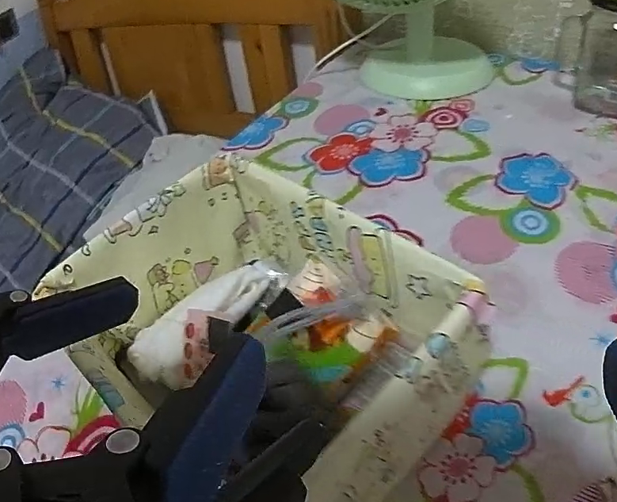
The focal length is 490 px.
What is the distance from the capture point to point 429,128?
49.5cm

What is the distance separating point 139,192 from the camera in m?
0.649

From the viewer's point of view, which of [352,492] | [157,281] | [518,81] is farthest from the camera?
[518,81]

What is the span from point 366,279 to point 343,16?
1.813ft

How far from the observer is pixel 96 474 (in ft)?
0.241

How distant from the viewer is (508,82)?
552mm

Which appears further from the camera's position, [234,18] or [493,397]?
[234,18]

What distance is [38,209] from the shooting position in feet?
2.811

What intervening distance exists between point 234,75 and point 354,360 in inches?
32.35

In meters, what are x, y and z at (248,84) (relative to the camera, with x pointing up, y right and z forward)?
(0.321, -0.129, 0.922)

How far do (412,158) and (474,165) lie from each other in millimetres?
61

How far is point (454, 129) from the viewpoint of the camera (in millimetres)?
485

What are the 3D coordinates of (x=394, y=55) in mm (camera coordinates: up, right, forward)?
(256, 106, 597)

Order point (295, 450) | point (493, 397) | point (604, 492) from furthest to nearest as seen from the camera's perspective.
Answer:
point (493, 397) → point (604, 492) → point (295, 450)

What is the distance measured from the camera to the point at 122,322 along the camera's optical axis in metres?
0.180

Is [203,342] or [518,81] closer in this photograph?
[203,342]

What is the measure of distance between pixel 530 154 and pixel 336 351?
12.74 inches

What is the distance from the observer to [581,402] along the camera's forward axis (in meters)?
0.250

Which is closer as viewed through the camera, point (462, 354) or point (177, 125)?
point (462, 354)

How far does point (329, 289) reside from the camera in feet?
0.790

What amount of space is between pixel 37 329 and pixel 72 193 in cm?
82.4

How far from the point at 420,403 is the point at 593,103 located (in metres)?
0.445

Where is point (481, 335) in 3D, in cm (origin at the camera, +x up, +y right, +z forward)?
(-4.2, 8.2, 22.3)
